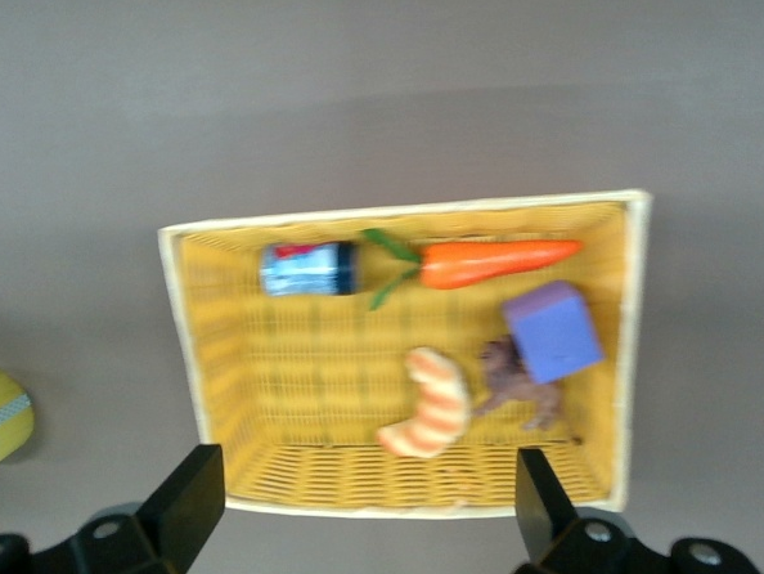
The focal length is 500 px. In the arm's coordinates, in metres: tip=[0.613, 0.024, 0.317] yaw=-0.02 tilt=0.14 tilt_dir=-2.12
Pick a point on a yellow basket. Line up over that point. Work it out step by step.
Yellow basket: at (297, 377)
Spot straight below the gripper: (415, 266)
Error right in the picture ≈ -0.122 m
Error up in the picture ≈ -0.120 m
Picture right, in the arm's axes = (cos(yaw), sin(yaw)) = (cos(-0.02), sin(-0.02)) = (1.000, -0.020)
Picture up, in the arm's axes = (-sin(yaw), cos(yaw)) = (0.020, 1.000)
Move = error right × picture right + error up × picture up = -0.122 × (1.000, -0.020) + (-0.120) × (0.020, 1.000) = (-0.124, -0.118) m
Target = tip + move = (0.613, 0.024) + (-0.124, -0.118) = (0.489, -0.094) m
Distance to move = √((-0.124)² + (-0.118)²) = 0.171 m
Already lined up (within 0.02 m)? 0.171 ≥ 0.02, so no
